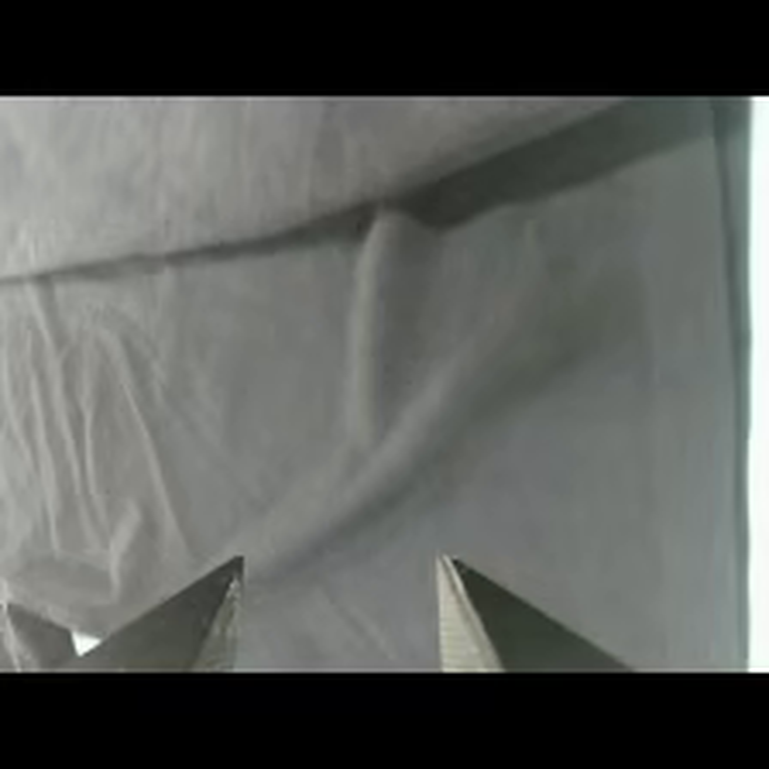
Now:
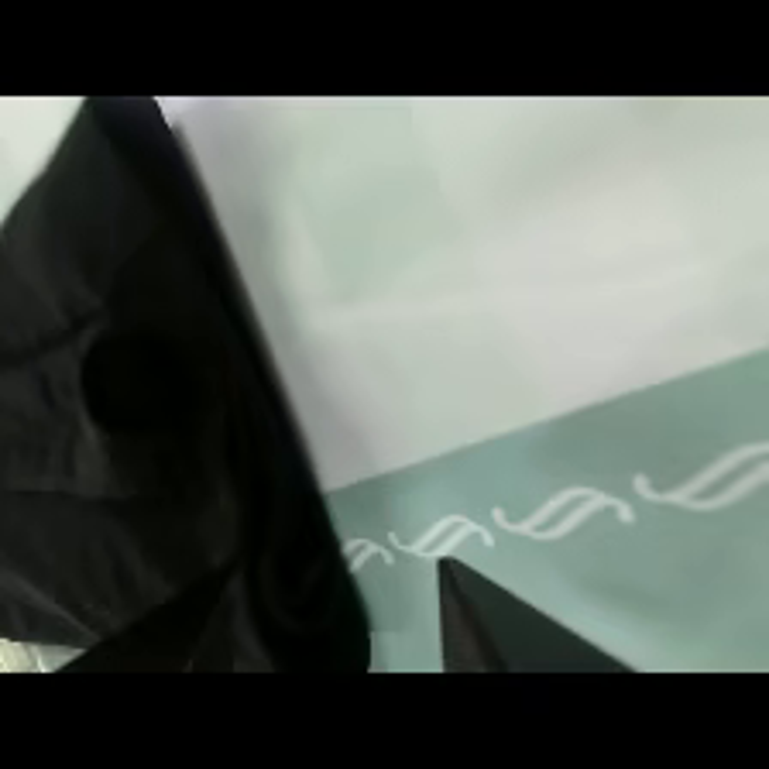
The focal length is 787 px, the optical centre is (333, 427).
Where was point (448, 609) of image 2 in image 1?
on the gripper
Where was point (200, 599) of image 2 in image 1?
on the gripper
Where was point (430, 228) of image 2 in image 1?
out of view
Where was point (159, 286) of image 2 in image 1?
out of view
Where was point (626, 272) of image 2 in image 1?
out of view
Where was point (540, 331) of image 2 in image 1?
out of view
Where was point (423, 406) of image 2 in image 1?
out of view
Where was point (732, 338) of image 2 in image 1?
out of view
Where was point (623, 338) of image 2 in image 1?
out of view
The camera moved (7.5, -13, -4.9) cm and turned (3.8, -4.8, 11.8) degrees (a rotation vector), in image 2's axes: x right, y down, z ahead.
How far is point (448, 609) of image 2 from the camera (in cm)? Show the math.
In image 1: it moves with the camera, so can't triangulate
Estimated depth ≈ 18.1 cm
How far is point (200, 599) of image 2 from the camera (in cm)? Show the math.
In image 1: it moves with the camera, so can't triangulate
Estimated depth ≈ 16.5 cm
